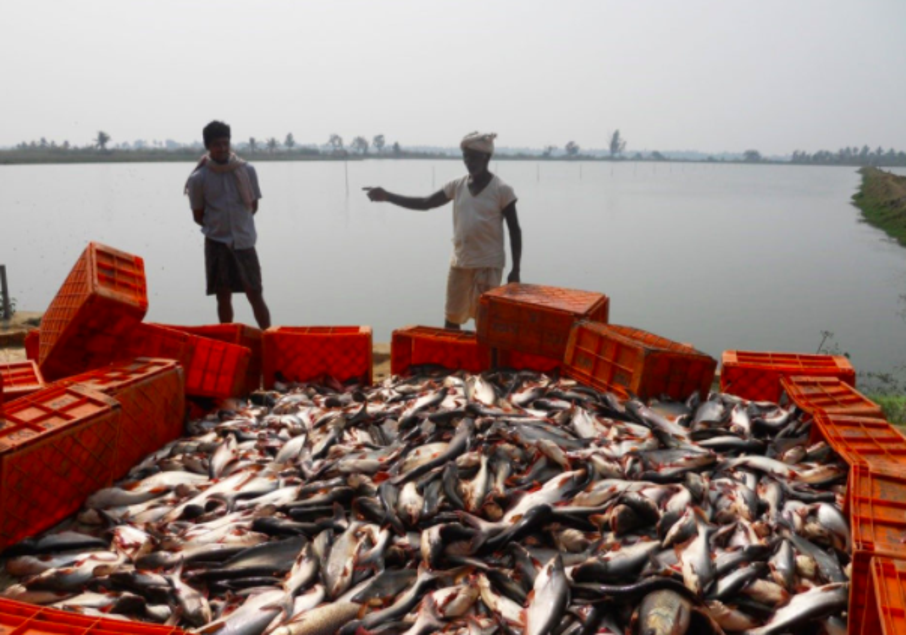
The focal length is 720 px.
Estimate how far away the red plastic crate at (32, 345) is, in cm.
642.2
